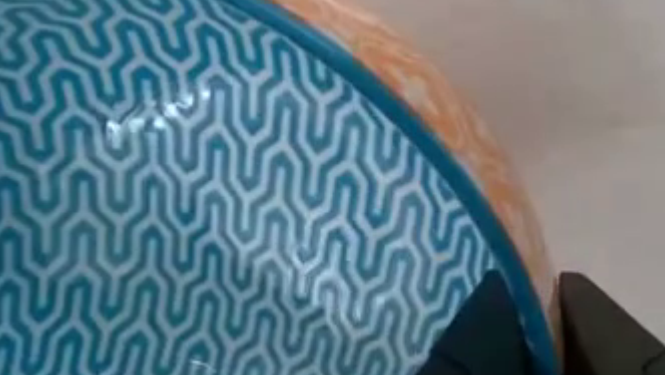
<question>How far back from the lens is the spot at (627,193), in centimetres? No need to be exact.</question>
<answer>About 16 centimetres</answer>
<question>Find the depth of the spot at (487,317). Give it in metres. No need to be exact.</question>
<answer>About 0.08 metres</answer>
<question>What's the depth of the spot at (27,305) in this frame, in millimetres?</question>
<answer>About 146 millimetres</answer>
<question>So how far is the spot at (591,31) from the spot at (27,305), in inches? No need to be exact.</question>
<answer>About 6 inches</answer>
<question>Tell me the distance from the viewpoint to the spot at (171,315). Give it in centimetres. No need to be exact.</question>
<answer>About 15 centimetres</answer>
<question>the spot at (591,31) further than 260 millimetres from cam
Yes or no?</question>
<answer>No</answer>
